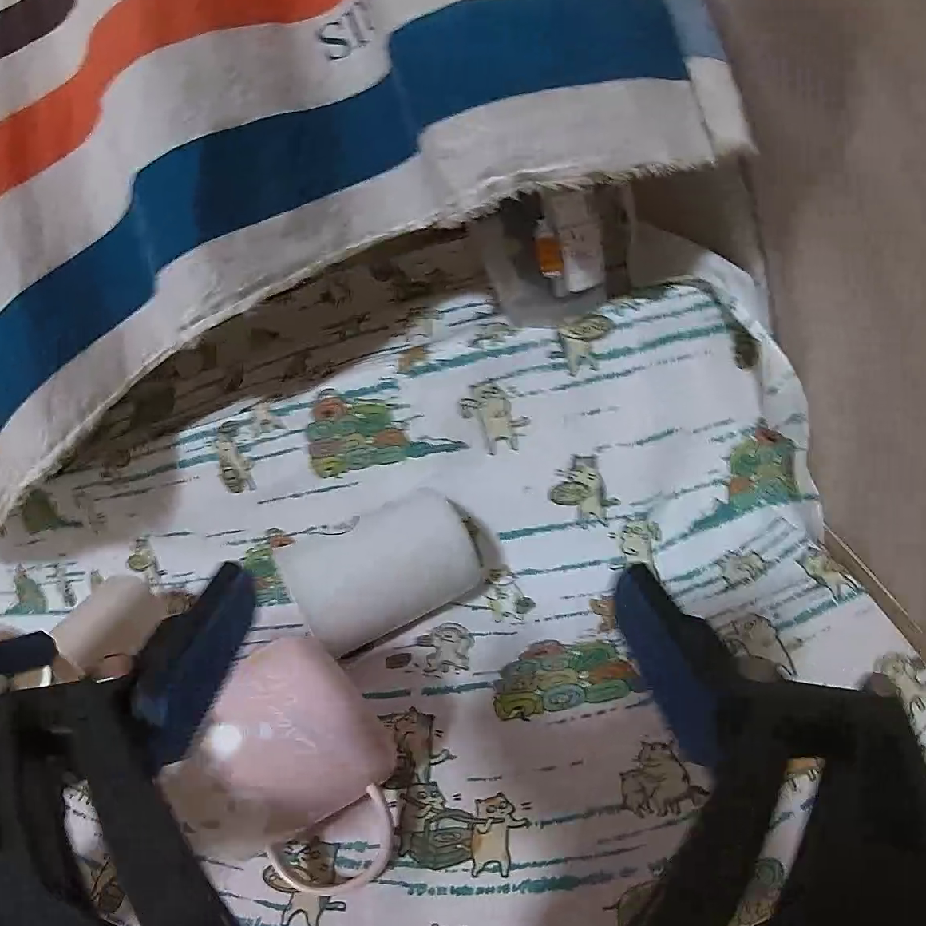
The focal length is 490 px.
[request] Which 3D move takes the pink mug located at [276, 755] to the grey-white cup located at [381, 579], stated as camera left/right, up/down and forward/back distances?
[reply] right 0.029 meters, up 0.037 meters, forward 0.120 meters
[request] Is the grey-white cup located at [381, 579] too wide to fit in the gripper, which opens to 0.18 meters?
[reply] no
